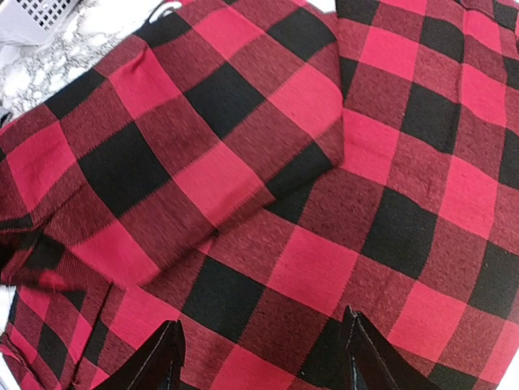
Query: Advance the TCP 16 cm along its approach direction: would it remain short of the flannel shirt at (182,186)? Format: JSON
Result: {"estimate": false}
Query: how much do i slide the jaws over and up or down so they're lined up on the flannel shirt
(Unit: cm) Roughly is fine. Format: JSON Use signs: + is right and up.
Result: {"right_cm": -4, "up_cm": 2}
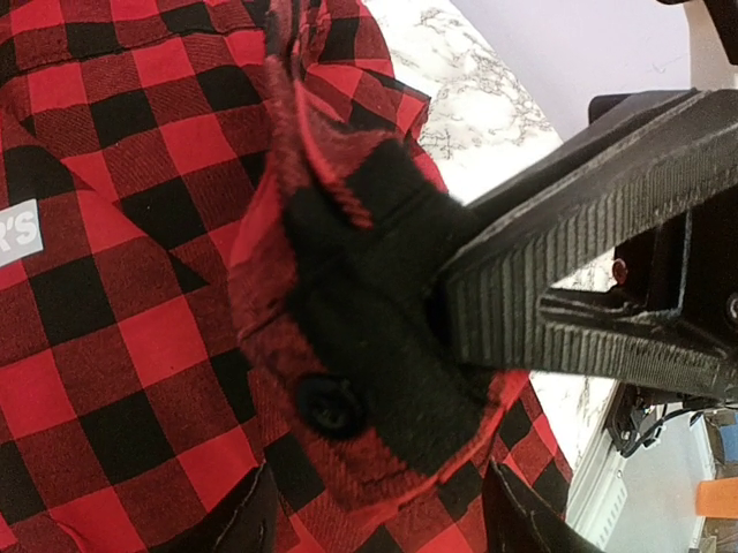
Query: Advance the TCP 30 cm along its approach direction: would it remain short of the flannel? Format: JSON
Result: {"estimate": false}
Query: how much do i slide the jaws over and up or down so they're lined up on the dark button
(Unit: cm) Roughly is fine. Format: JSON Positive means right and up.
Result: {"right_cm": -1, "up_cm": 5}
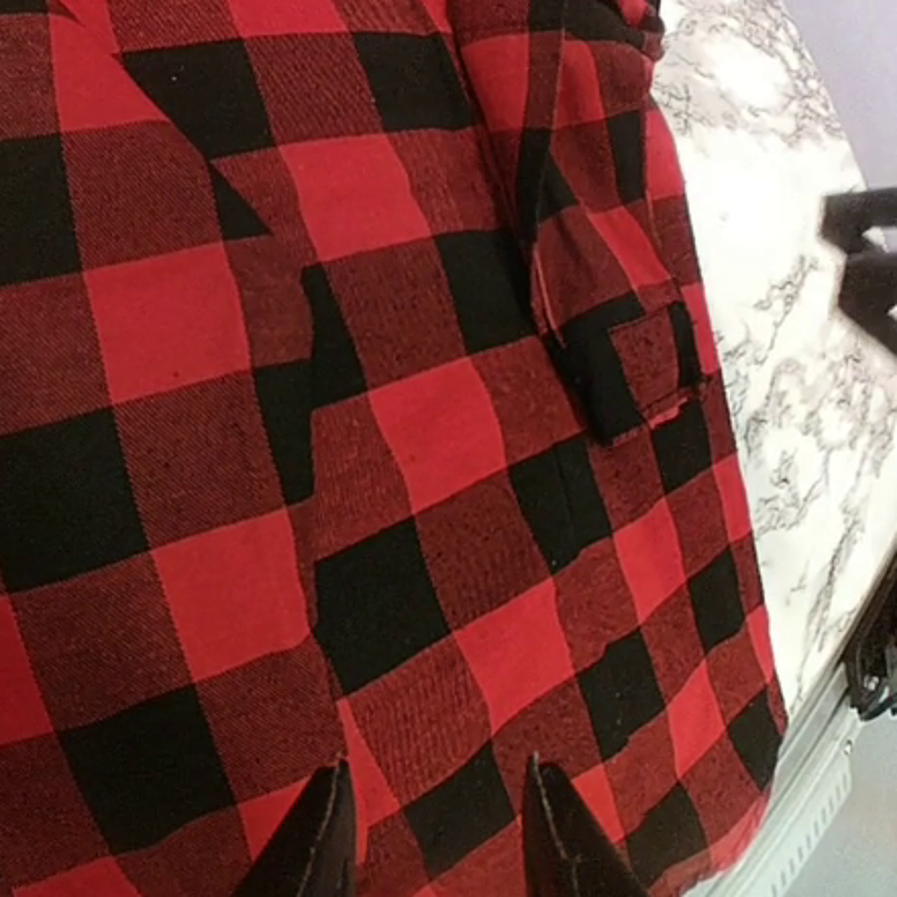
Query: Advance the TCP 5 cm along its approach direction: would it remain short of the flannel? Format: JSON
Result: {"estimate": true}
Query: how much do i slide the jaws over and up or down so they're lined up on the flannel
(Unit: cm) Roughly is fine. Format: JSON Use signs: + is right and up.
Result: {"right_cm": -5, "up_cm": 2}
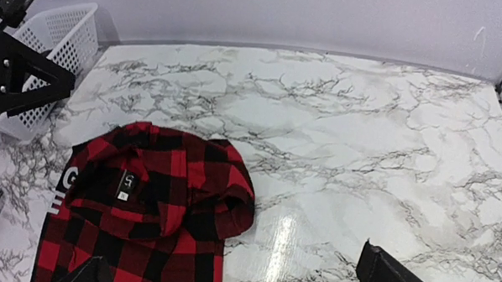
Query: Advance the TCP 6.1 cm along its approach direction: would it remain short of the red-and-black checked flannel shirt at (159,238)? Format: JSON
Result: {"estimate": true}
